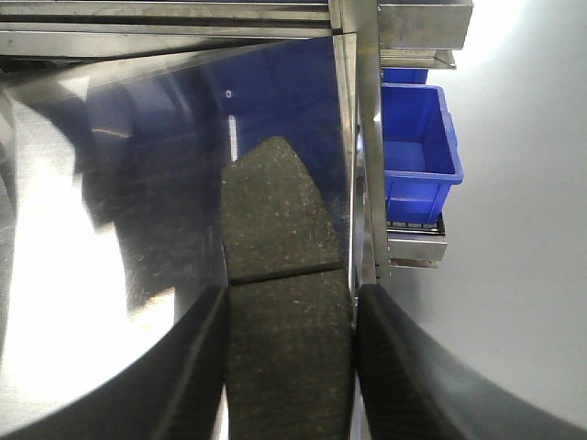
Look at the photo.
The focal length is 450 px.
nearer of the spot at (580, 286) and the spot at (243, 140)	the spot at (243, 140)
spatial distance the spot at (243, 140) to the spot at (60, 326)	0.240 m
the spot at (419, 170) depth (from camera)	1.325 m
